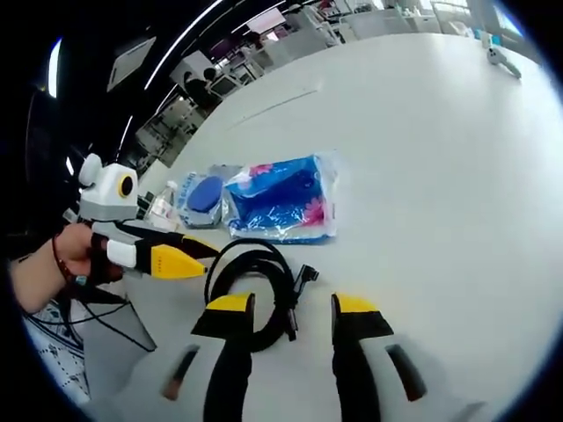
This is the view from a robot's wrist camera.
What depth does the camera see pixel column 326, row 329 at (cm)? Somewhere near 12.1 cm.
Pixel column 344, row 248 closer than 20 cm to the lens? Yes.
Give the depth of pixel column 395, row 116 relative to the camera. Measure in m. Roughly 0.191 m.
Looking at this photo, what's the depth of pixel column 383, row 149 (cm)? 17.6 cm from the camera.
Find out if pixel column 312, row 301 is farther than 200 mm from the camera No.
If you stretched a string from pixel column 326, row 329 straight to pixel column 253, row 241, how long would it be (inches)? Just about 4.2 in.
